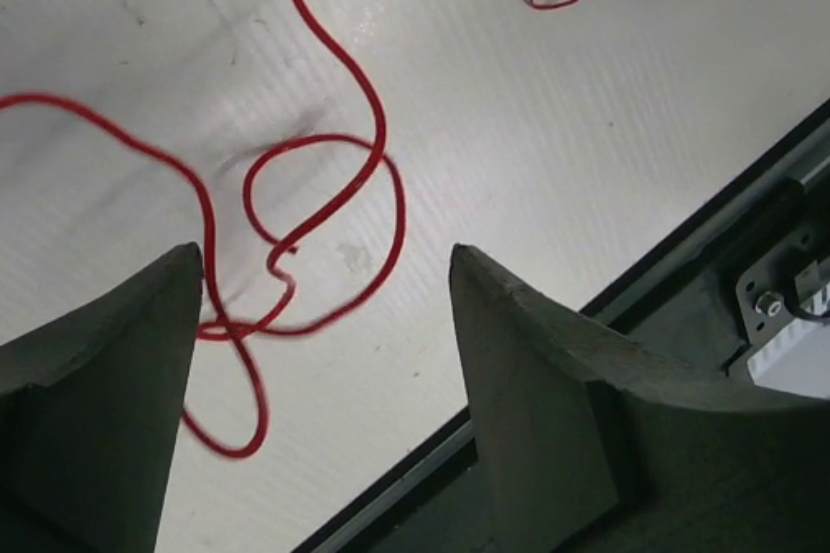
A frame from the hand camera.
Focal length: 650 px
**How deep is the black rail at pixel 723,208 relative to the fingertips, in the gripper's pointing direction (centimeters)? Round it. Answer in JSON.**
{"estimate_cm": 12}

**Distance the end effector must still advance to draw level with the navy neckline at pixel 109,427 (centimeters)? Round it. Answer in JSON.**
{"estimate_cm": null}

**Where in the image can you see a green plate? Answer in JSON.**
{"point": null}

